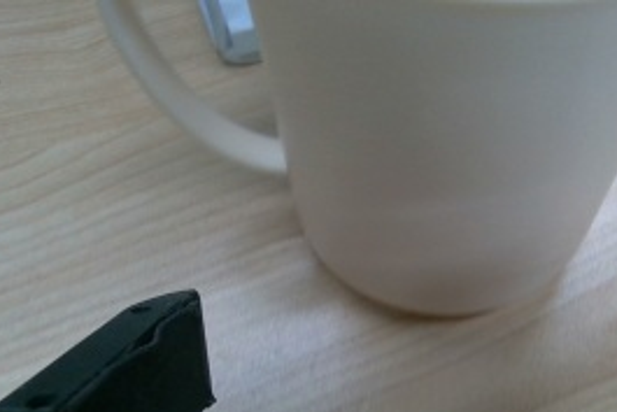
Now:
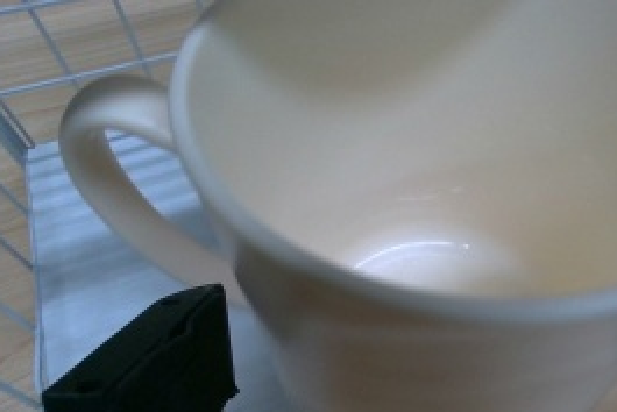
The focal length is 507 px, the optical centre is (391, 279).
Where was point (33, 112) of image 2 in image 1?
out of view
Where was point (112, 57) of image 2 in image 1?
out of view
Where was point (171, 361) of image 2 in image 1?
on the gripper
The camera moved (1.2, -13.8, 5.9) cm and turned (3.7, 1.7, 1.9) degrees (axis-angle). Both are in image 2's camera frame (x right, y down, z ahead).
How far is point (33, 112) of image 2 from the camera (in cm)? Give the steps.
Same point in image 1: out of view, so can't triangulate
Estimated depth ≈ 22.2 cm
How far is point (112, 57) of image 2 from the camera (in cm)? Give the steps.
Same point in image 1: out of view, so can't triangulate
Estimated depth ≈ 24.4 cm
